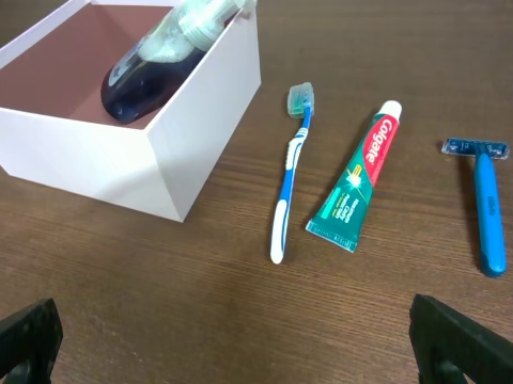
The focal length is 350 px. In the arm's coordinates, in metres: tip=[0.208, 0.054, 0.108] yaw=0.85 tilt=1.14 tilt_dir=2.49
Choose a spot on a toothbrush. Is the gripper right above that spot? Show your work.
Toothbrush: at (301, 96)
Going straight down, the gripper lands: below the image
Gap right in the image ≈ 0.055 m
Gap up in the image ≈ 0.245 m
Image right, in the arm's axes = (cos(yaw), sin(yaw)) = (cos(0.85), sin(0.85)) = (0.660, 0.751)
Image up, in the arm's axes = (-sin(yaw), cos(yaw)) = (-0.751, 0.660)
Move = gap right × image right + gap up × image up = 0.055 × (0.660, 0.751) + 0.245 × (-0.751, 0.660) = (-0.148, 0.203) m
Target = tip + move = (0.208, 0.054) + (-0.148, 0.203) = (0.060, 0.257) m
Length of the move = √((-0.148)² + 0.203²) = 0.251 m
Lined up (within 0.02 m)? 0.251 ≥ 0.02, so no
